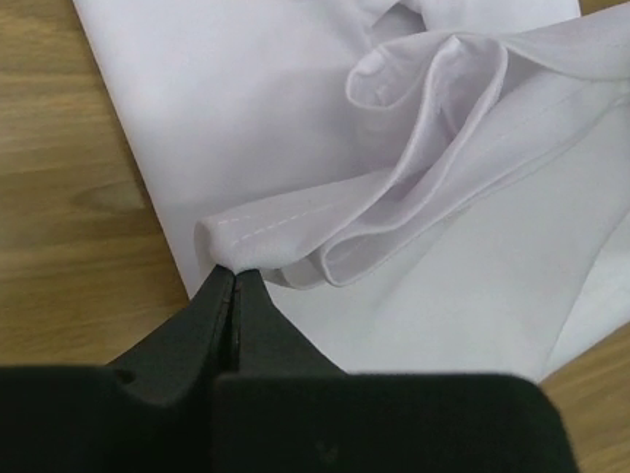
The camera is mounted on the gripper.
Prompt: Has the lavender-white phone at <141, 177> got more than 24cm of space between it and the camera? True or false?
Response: The camera can't see the lavender-white phone from here.

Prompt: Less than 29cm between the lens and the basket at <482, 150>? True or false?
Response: The camera can't see the basket from here.

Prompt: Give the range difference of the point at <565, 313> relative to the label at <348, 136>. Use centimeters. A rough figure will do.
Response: I can't answer that: there isn't a label in the photo.

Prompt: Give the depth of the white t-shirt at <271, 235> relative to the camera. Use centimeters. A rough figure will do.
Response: 14cm.

